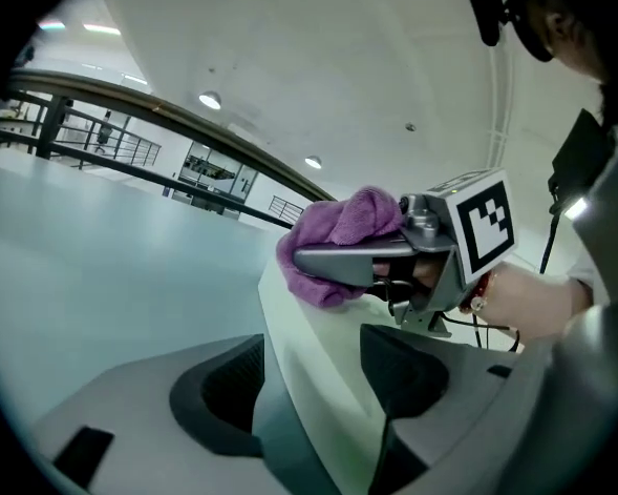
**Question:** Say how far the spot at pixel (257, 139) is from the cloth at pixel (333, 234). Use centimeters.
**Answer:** 687.1

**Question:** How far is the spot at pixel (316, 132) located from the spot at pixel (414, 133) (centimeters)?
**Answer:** 262.5

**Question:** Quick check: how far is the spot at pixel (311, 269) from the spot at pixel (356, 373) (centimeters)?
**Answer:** 9.1

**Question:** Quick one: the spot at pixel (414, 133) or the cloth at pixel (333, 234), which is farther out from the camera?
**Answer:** spot at pixel (414, 133)

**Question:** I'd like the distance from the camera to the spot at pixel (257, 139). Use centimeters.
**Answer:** 526.8

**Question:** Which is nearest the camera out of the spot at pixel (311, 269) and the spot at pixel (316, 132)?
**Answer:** spot at pixel (311, 269)

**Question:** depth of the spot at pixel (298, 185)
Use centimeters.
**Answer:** 68.4

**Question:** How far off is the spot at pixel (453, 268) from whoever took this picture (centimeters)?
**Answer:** 9.1

